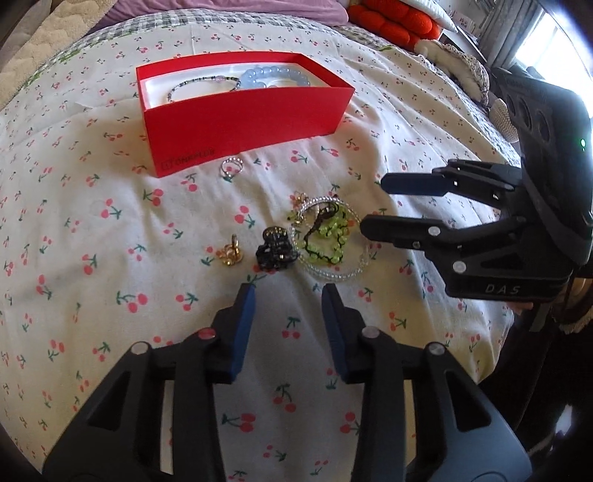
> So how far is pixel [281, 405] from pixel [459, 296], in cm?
10.5 centimetres
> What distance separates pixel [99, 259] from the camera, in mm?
103 millimetres
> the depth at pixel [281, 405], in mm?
96 millimetres
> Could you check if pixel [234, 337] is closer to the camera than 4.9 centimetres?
no
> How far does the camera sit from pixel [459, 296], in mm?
83 millimetres
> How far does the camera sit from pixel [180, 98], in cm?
13.8 centimetres
